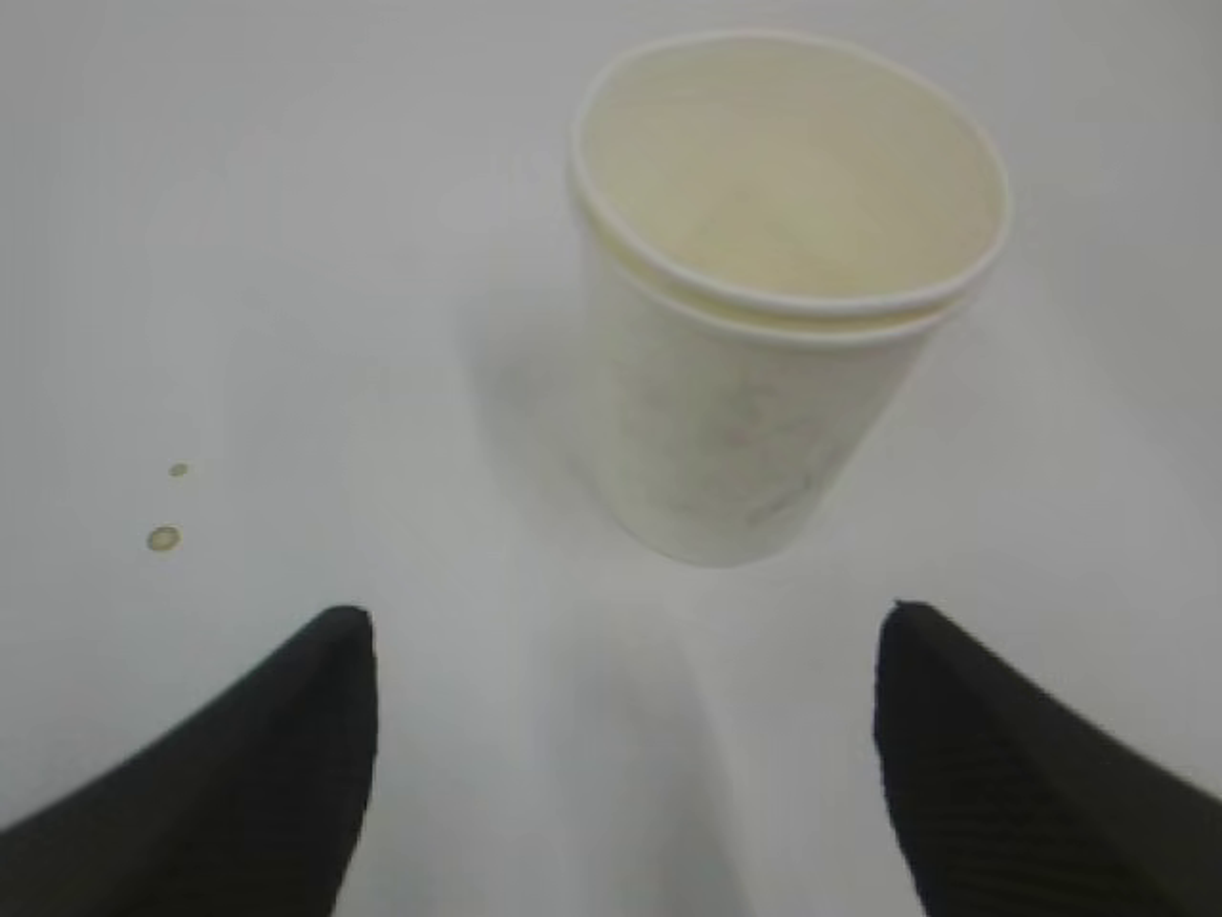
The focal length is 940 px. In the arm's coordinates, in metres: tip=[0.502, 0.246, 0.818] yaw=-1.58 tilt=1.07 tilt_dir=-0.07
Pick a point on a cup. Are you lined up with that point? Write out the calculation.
Cup: at (795, 209)
Spot straight below the gripper: (589, 827)
Error right in the picture: about 0.036 m
Error up in the picture: about 0.108 m
Picture right, in the arm's axes = (cos(yaw), sin(yaw)) = (cos(-1.58), sin(-1.58)) = (-0.009, -1.000)
Picture up, in the arm's axes = (-sin(yaw), cos(yaw)) = (1.000, -0.009)
Move = error right * picture right + error up * picture up = 0.036 * (-0.009, -1.000) + 0.108 * (1.000, -0.009) = (0.108, -0.037) m
New position = tip + move = (0.502, 0.246) + (0.108, -0.037) = (0.610, 0.209) m
Distance to move = sqrt(0.108^2 + (-0.037)^2) = 0.114 m
Lined up (within 0.02 m)? 0.114 >= 0.02, so no
